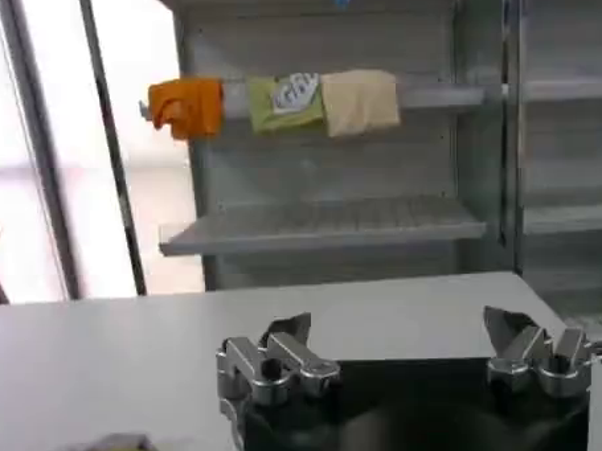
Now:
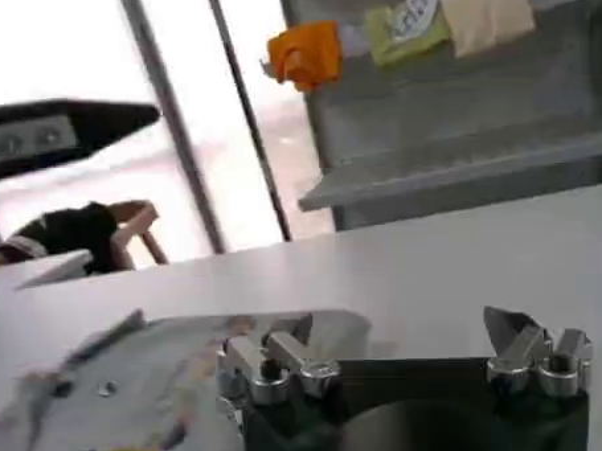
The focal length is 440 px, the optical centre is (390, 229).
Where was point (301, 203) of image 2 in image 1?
[161, 247]
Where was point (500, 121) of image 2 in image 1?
[374, 191]
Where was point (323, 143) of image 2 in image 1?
[201, 187]
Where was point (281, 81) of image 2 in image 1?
[157, 126]
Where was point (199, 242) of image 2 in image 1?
[50, 270]
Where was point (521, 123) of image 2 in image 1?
[393, 197]
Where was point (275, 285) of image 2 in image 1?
[83, 347]
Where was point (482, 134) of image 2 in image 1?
[356, 201]
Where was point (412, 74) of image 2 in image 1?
[297, 137]
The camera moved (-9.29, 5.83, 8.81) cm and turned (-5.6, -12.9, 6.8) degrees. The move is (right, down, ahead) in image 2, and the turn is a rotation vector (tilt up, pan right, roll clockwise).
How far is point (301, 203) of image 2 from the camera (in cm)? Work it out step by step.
Match in image 1: (161, 247)
Lens distortion: small
With the camera's turn undone = (161, 247) rotated by (5.6, 12.9, -6.8) degrees = (276, 223)
Disparity in x = 276 − 301 = -25 px
Pixels from centre = 276 − 390 = -114 px
Depth = (focal length × move right − pixels from centre × move ahead) ÷ disparity = (440 × (-9.29) − (-114) × 8.81) ÷ (-25) = (-4087.6 − (-1004.34)) ÷ (-25) = -3083.26 ÷ (-25) = 123.3 cm
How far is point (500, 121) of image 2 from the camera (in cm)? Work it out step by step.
Match in image 1: (374, 191)
Lens distortion: small
With the camera's turn undone = (374, 191) rotated by (5.6, 12.9, -6.8) degrees = (467, 142)
Disparity in x = 467 − 500 = -33 px
Pixels from centre = 467 − 390 = 77 px
Depth = (focal length × move right − pixels from centre × move ahead) ÷ disparity = (440 × (-9.29) − 77 × 8.81) ÷ (-33) = (-4087.6 − 678.37) ÷ (-33) = -4765.97 ÷ (-33) = 144.4 cm
